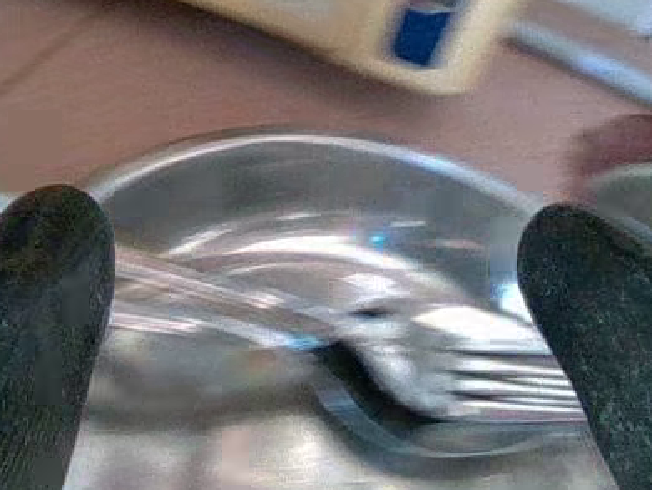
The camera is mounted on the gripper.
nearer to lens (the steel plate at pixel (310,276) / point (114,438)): point (114,438)
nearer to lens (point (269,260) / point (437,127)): point (269,260)
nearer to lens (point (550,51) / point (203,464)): point (203,464)
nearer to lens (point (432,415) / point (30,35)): point (432,415)
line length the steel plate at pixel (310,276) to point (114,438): 0.062 m
